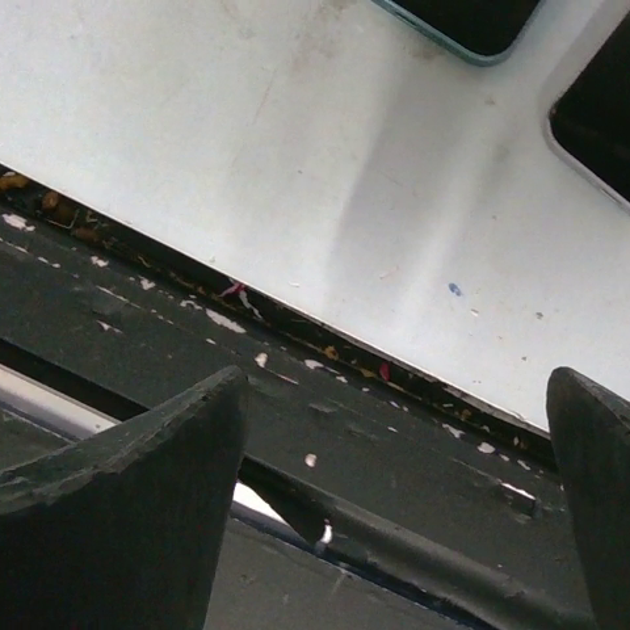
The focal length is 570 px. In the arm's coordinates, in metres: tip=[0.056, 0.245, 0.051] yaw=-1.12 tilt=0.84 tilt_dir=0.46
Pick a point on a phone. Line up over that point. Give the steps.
Phone: at (474, 26)
Going straight down, the gripper lands at: (399, 361)
Offset right in the image ≈ 0.026 m
Offset up in the image ≈ 0.112 m
Image right, in the arm's axes = (cos(yaw), sin(yaw)) = (cos(-1.12), sin(-1.12)) = (0.436, -0.900)
Image up, in the arm's axes = (-sin(yaw), cos(yaw)) = (0.900, 0.436)
Move = offset right × image right + offset up × image up = 0.026 × (0.436, -0.900) + 0.112 × (0.900, 0.436) = (0.112, 0.025) m
Target = tip + move = (0.056, 0.245) + (0.112, 0.025) = (0.168, 0.270) m
Distance to move = √(0.112² + 0.025²) = 0.115 m
Lined up before the move (within 0.02 m)? 0.115 ≥ 0.02, so no
